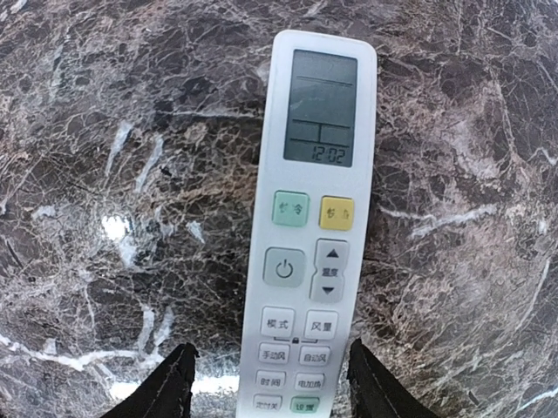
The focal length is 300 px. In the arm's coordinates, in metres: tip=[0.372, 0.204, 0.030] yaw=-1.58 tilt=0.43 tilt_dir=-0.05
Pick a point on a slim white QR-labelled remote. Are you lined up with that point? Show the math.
Slim white QR-labelled remote: at (316, 158)
Where the gripper would land: (271, 361)
Gap right in the picture ≈ 0.013 m
Gap up in the picture ≈ 0.067 m
Picture right, in the arm's axes = (cos(yaw), sin(yaw)) = (cos(-1.58), sin(-1.58)) = (-0.009, -1.000)
Picture up, in the arm's axes = (-sin(yaw), cos(yaw)) = (1.000, -0.009)
Move = gap right × picture right + gap up × picture up = 0.013 × (-0.009, -1.000) + 0.067 × (1.000, -0.009) = (0.067, -0.014) m
New position = tip + move = (0.372, 0.204) + (0.067, -0.014) = (0.439, 0.190) m
Distance to move = √(0.067² + (-0.014)²) = 0.068 m
Lined up (within 0.02 m)? 0.068 ≥ 0.02, so no
